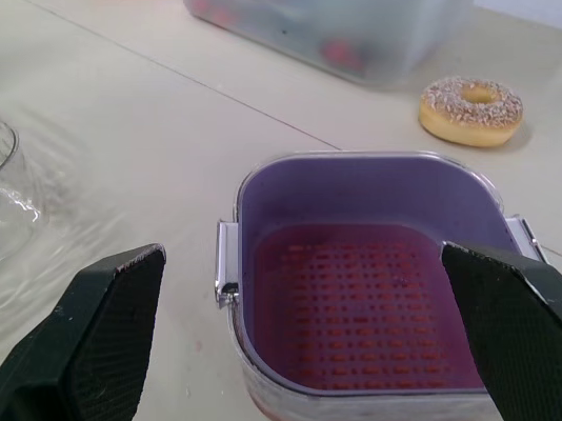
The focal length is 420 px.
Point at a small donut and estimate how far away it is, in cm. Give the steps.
Pixel: (472, 112)
Edges: (420, 104), (521, 119)
Span in pixels = √((521 - 420)² + (119 - 104)²) = 102 px
Real span ≈ 8.8 cm
Depth = focal length × real span / span in pixels = 420 × 8.8 / 102 = 36.2 cm
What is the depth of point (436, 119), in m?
0.37
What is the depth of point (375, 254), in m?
0.27
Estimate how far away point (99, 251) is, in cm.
29.0
